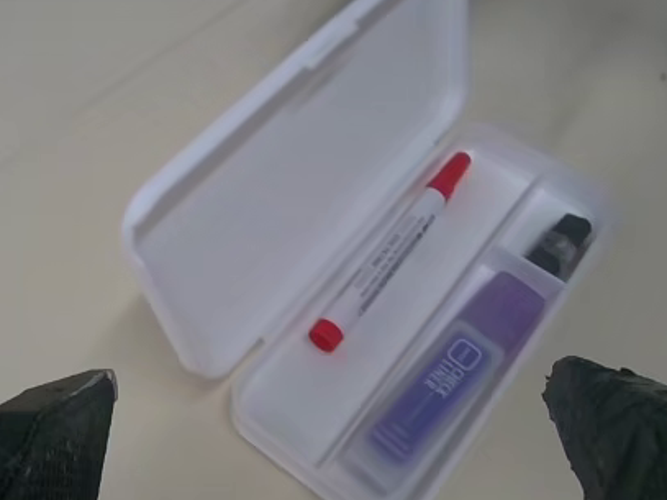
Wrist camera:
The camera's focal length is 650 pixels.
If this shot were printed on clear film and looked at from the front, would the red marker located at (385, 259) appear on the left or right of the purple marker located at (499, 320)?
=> left
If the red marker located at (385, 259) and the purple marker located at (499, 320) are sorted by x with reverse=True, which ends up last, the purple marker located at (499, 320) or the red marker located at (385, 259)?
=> the red marker
